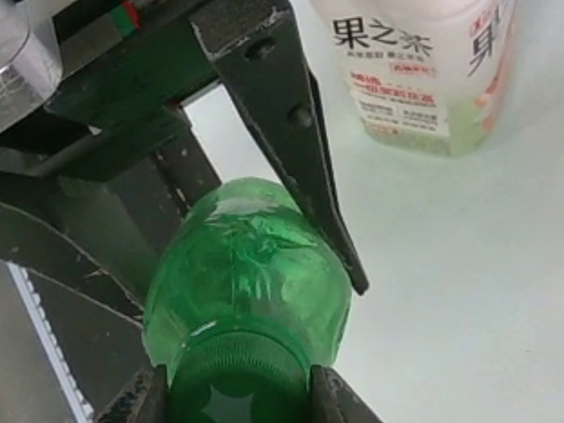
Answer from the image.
I'd like the distance from the camera to the point at (x=376, y=35). Roughly is fine. Answer: 0.31 metres
The point at (x=448, y=389) is how far from the point at (x=106, y=33)? Roughly is fine. Answer: 0.30 metres
In this picture, how far from the camera is the point at (x=218, y=44)? Roughly is fine. Answer: 0.16 metres
How far is the point at (x=292, y=115) from where the picture was taken? Roughly is fine. Answer: 0.20 metres
